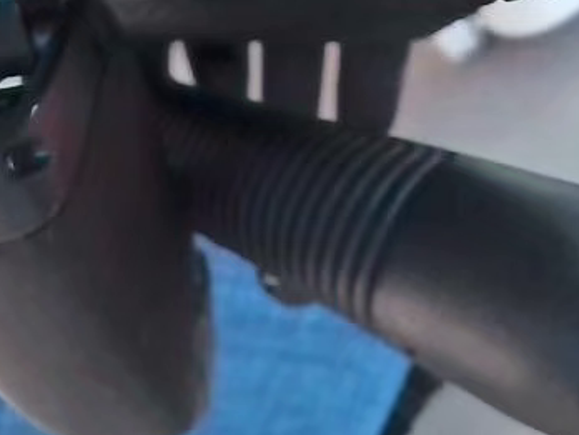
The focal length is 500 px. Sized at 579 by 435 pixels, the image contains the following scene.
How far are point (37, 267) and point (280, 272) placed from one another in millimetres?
37

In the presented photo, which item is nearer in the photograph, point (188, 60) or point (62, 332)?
point (62, 332)

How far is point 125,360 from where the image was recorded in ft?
0.240

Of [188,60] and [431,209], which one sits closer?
[431,209]

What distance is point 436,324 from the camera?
0.069m

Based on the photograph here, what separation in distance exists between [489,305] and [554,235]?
0.011 m

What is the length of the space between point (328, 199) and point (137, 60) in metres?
0.034

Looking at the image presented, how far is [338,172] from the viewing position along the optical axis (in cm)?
7.5

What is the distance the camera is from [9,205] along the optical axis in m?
0.053

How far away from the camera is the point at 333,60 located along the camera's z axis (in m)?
0.108

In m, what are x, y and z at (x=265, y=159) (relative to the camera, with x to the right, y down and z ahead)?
(-0.004, -0.009, 0.079)

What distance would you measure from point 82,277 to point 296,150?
37mm

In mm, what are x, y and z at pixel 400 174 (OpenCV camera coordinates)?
(15, -6, 72)

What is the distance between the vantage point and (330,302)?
7.8cm

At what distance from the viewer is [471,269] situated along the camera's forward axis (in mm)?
68

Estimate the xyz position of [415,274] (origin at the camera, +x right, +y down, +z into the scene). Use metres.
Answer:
(0.017, 0.008, 0.071)

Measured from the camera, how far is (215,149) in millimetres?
81

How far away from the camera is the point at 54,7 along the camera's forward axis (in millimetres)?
54

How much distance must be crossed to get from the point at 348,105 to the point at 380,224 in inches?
1.77

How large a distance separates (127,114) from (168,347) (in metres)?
0.038
